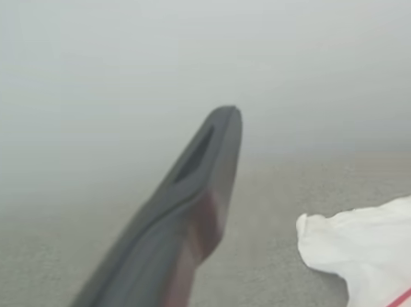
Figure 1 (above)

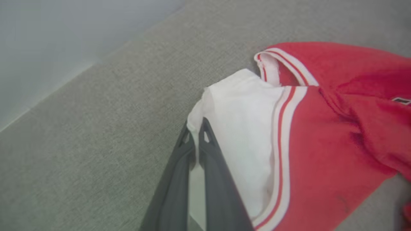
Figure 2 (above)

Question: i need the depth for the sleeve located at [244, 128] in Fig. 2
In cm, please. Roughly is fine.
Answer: ~14 centimetres

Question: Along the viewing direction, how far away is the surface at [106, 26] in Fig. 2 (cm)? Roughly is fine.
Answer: ~28 centimetres

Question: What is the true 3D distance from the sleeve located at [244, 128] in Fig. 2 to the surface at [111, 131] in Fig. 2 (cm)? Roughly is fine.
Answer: ~12 centimetres

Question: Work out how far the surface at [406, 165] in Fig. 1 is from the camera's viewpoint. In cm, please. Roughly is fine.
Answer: ~42 centimetres

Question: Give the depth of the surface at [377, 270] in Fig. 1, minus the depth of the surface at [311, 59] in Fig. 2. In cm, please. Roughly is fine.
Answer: 13 centimetres

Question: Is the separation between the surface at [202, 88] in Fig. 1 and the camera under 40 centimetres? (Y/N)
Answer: N

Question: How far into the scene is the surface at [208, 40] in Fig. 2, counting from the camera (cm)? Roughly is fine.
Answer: ~18 centimetres

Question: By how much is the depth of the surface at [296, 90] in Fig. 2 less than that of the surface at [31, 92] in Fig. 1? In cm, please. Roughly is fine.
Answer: 44 centimetres

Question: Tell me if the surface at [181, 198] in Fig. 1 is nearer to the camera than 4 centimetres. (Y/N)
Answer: N

